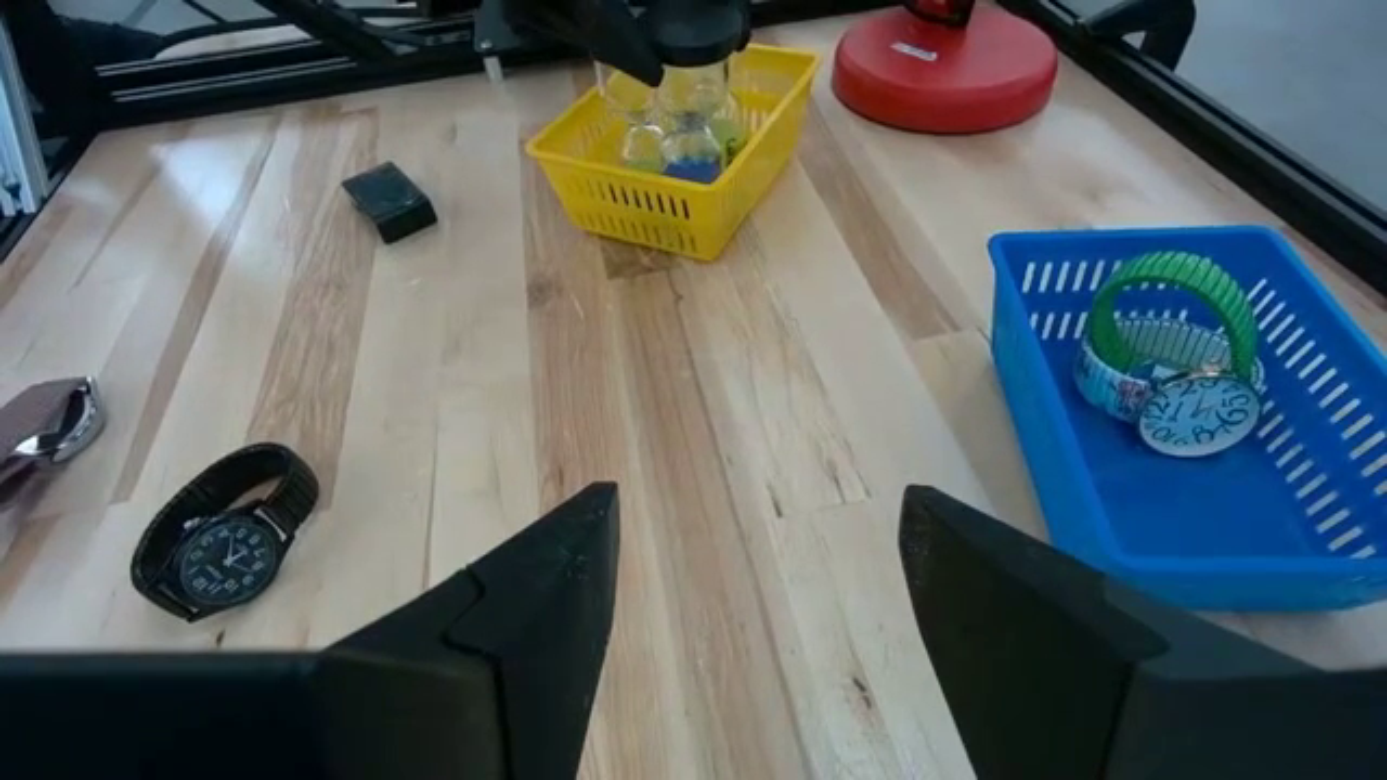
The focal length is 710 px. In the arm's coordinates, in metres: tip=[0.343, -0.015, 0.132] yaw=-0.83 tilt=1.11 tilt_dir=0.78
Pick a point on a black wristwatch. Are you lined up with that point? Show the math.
Black wristwatch: at (213, 544)
Where the gripper would land if lowered straight down: (763, 779)
Error right in the picture ≈ -0.194 m
Error up in the picture ≈ 0.070 m
Picture right, in the arm's axes = (cos(yaw), sin(yaw)) = (cos(-0.83), sin(-0.83)) = (0.675, -0.738)
Picture up, in the arm's axes = (-sin(yaw), cos(yaw)) = (0.738, 0.675)
Move = error right * picture right + error up * picture up = -0.194 * (0.675, -0.738) + 0.070 * (0.738, 0.675) = (-0.079, 0.190) m
New position = tip + move = (0.343, -0.015) + (-0.079, 0.190) = (0.264, 0.175) m
Length of the move = sqrt((-0.079)^2 + 0.190^2) = 0.206 m
Lined up (within 0.02 m)? 0.206 >= 0.02, so no
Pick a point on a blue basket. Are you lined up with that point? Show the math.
Blue basket: at (1245, 529)
Where the gripper would land if lowered straight down: (763, 779)
Error right in the picture ≈ 0.180 m
Error up in the picture ≈ 0.078 m
Picture right, in the arm's axes = (cos(yaw), sin(yaw)) = (cos(-0.83), sin(-0.83)) = (0.675, -0.738)
Picture up, in the arm's axes = (-sin(yaw), cos(yaw)) = (0.738, 0.675)
Move = error right * picture right + error up * picture up = 0.180 * (0.675, -0.738) + 0.078 * (0.738, 0.675) = (0.179, -0.080) m
New position = tip + move = (0.343, -0.015) + (0.179, -0.080) = (0.522, -0.095) m
Length of the move = sqrt(0.179^2 + (-0.080)^2) = 0.196 m
Lined up (within 0.02 m)? 0.196 >= 0.02, so no
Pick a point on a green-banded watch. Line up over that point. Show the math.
Green-banded watch: at (1167, 371)
Where the gripper would land if lowered straight down: (763, 779)
Error right in the picture ≈ 0.167 m
Error up in the picture ≈ 0.136 m
Picture right, in the arm's axes = (cos(yaw), sin(yaw)) = (cos(-0.83), sin(-0.83)) = (0.675, -0.738)
Picture up, in the arm's axes = (-sin(yaw), cos(yaw)) = (0.738, 0.675)
Move = error right * picture right + error up * picture up = 0.167 * (0.675, -0.738) + 0.136 * (0.738, 0.675) = (0.213, -0.031) m
New position = tip + move = (0.343, -0.015) + (0.213, -0.031) = (0.556, -0.046) m
Length of the move = sqrt(0.213^2 + (-0.031)^2) = 0.215 m
Lined up already (within 0.02 m)? 0.215 >= 0.02, so no
